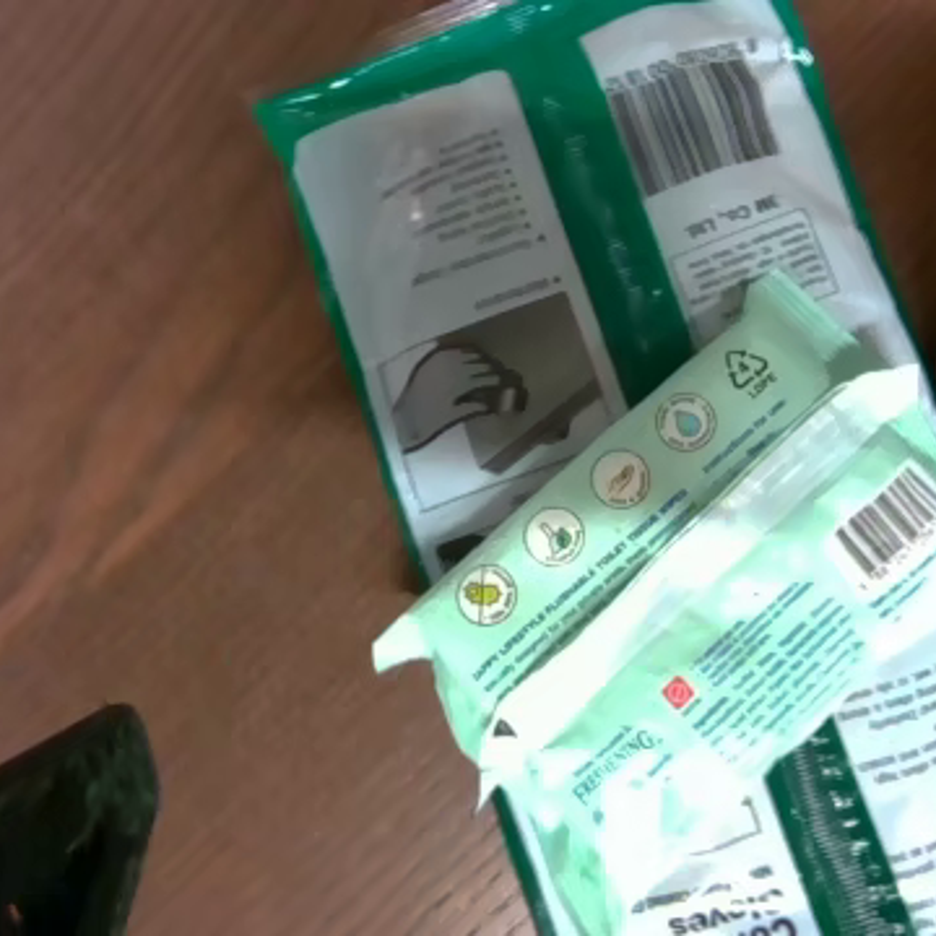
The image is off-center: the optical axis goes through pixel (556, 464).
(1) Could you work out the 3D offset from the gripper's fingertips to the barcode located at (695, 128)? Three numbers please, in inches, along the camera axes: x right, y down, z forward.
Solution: (1.4, -4.6, 4.4)
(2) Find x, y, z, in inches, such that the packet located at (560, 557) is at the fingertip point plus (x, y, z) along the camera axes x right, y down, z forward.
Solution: (0.0, -0.6, 3.5)
